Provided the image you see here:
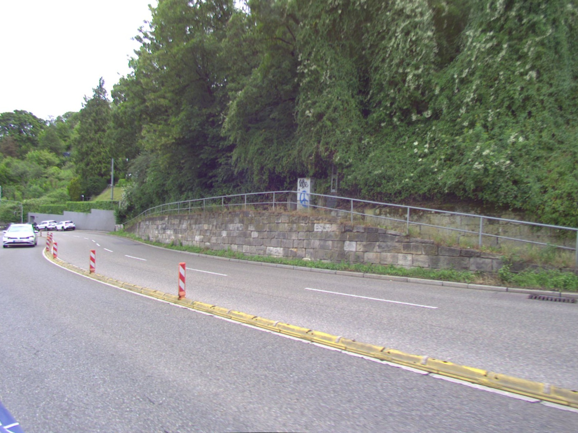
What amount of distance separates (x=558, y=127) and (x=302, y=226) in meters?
8.29

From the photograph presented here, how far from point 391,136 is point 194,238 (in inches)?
454

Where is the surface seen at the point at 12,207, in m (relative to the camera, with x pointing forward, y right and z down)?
(68.49, -54.93, -1.68)

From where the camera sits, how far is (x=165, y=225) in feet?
77.4

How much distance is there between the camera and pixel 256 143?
16.7 meters

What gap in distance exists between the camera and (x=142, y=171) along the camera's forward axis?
35069 millimetres

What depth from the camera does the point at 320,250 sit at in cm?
1289

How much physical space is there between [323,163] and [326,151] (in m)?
0.61

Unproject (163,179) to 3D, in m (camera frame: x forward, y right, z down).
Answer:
(28.55, -10.16, -2.93)

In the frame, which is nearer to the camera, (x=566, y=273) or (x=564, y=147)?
(x=566, y=273)

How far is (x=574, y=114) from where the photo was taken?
1175cm

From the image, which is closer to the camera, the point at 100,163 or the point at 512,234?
the point at 512,234

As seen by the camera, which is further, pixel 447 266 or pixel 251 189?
pixel 251 189

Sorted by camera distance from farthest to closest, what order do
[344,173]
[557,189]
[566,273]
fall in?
1. [344,173]
2. [557,189]
3. [566,273]

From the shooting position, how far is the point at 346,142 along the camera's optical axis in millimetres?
14006

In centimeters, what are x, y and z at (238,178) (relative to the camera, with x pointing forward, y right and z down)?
(1959, -278, -200)

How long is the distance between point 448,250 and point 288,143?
28.9 feet

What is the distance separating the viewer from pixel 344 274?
11568mm

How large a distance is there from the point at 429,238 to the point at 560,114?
5.32 metres

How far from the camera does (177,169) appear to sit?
1020 inches

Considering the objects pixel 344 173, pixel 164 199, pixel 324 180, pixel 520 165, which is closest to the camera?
pixel 520 165

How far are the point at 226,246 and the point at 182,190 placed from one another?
1120 centimetres

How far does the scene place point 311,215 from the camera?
13.5 meters
